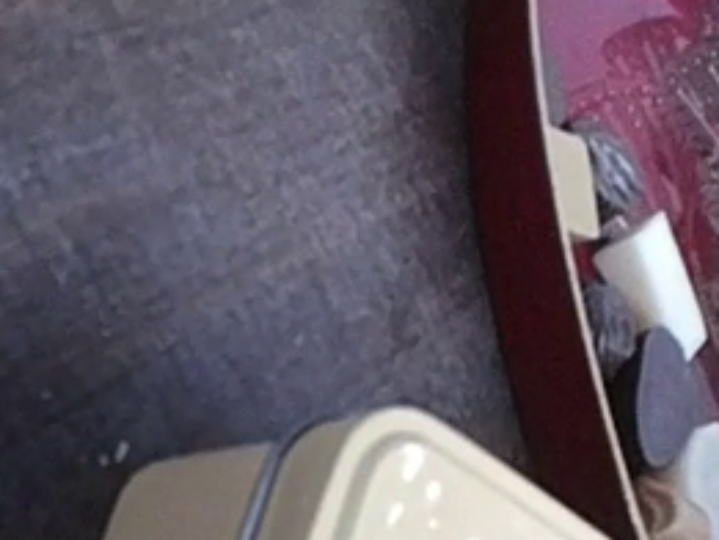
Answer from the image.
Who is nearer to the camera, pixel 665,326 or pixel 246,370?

Pixel 246,370.

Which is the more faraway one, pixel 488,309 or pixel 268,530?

Pixel 488,309.

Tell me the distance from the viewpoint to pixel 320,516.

9.4 cm.

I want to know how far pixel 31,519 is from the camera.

12.2 cm.

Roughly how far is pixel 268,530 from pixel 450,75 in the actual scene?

14.8 cm.

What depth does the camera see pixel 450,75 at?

22.0 cm.

